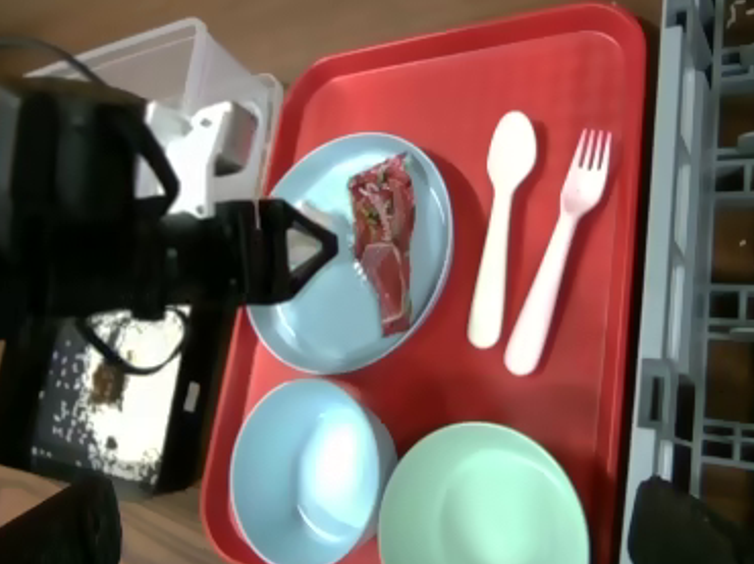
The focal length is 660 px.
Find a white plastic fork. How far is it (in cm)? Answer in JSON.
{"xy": [587, 178], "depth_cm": 40.9}
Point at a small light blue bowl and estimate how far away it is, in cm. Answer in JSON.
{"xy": [314, 444], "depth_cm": 46.9}
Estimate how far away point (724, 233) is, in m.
0.365
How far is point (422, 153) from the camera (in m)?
0.465
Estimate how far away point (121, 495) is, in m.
0.547
